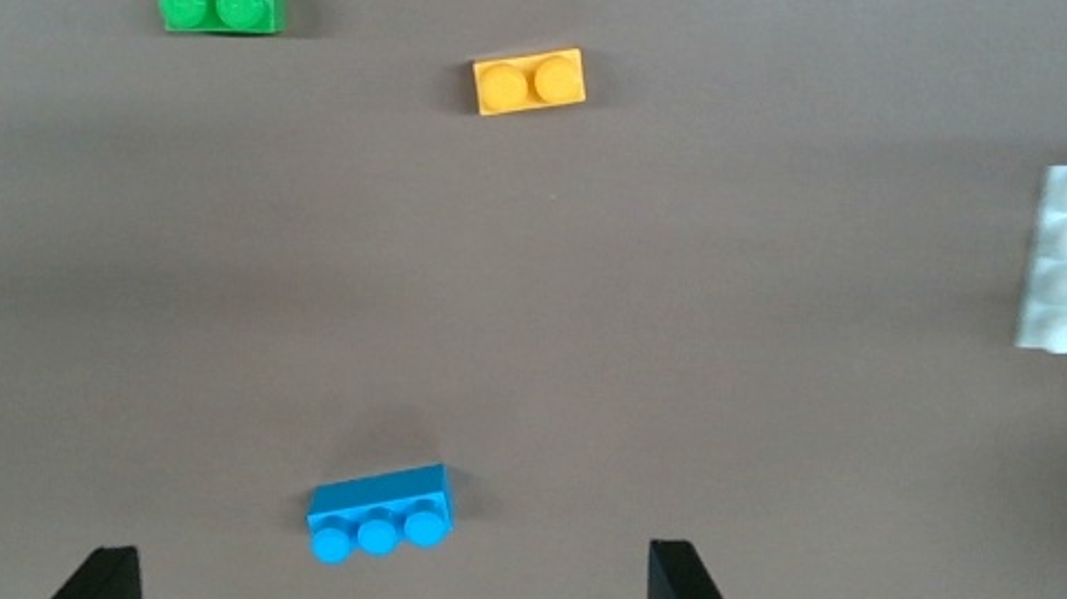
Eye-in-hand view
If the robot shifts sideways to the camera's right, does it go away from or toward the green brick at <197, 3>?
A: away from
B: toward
A
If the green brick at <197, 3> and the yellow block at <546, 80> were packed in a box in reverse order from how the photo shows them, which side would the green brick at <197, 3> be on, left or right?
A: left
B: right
B
